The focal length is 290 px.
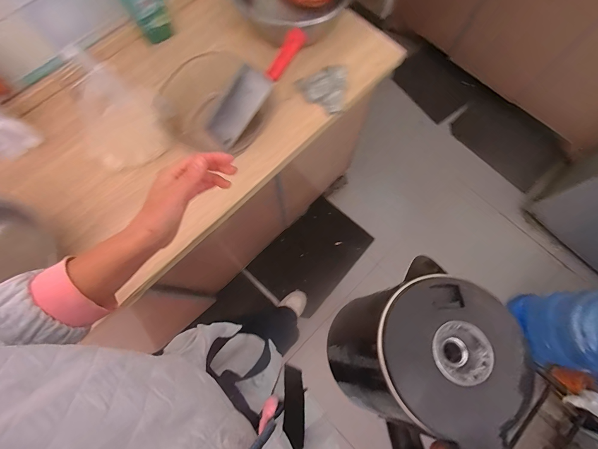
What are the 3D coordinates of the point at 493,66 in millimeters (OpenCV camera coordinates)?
(894, -726, 1355)

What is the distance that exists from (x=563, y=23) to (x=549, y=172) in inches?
23.99

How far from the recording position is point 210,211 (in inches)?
22.98

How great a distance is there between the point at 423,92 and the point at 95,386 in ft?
5.98

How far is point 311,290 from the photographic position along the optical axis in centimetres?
127.2

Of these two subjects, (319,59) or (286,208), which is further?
(286,208)

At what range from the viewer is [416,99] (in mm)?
1626

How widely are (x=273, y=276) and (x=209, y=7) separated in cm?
95.3

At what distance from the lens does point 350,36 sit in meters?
0.71

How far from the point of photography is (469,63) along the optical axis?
4.631ft

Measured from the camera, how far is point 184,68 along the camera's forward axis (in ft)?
1.95

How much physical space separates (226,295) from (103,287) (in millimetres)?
898

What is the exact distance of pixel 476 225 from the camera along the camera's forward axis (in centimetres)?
150.0

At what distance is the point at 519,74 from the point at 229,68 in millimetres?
1329

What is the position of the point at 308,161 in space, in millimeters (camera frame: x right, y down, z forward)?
(27, -187, 872)

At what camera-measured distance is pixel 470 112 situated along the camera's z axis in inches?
59.13

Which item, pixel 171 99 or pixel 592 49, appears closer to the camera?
pixel 171 99

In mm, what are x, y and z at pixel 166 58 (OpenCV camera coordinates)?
(-312, -392, 697)

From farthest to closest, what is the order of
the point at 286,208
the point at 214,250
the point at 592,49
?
1. the point at 592,49
2. the point at 286,208
3. the point at 214,250

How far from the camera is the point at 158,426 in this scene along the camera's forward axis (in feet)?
0.66

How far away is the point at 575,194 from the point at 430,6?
41.58 inches

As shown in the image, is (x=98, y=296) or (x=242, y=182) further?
(x=242, y=182)

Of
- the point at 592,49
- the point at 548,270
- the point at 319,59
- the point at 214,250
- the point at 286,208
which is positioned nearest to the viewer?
the point at 319,59
